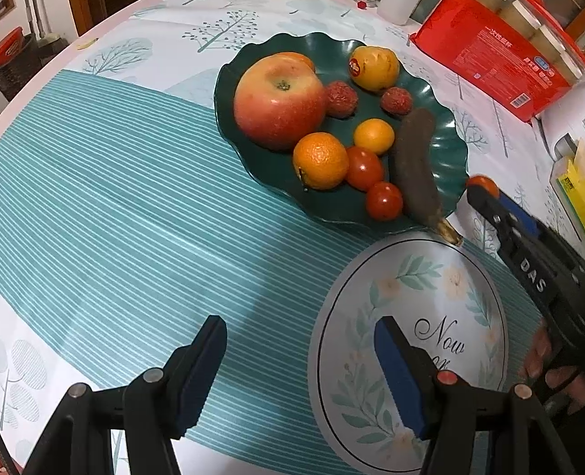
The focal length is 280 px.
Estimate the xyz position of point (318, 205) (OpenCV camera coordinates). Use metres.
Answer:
(0.017, -0.021, 0.183)

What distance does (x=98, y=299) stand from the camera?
0.151m

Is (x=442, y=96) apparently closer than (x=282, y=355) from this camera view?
No

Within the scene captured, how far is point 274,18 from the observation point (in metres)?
0.300

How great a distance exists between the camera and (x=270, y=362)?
0.162 m

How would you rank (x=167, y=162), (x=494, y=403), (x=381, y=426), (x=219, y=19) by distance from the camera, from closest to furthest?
1. (x=494, y=403)
2. (x=381, y=426)
3. (x=167, y=162)
4. (x=219, y=19)

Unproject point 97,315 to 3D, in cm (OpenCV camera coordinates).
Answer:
(-13.1, 5.0, 14.7)

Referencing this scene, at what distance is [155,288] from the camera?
163mm

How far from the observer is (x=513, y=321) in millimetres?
210

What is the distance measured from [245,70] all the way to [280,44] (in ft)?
0.201

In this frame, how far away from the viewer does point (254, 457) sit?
0.448 ft

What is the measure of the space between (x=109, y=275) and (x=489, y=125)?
0.491 m

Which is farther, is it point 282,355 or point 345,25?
point 345,25

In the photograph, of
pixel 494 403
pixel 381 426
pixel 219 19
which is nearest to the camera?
pixel 494 403

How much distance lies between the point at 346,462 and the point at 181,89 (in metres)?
0.339

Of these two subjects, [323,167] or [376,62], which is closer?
[323,167]

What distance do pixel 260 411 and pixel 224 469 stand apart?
0.051 m

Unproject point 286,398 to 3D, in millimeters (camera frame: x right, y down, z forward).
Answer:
(-4, 101, 155)

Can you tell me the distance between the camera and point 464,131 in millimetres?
290

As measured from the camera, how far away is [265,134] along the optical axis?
0.583ft

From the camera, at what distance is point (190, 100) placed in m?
0.220

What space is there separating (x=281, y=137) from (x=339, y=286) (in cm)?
10.9

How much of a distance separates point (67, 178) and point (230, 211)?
0.150 metres
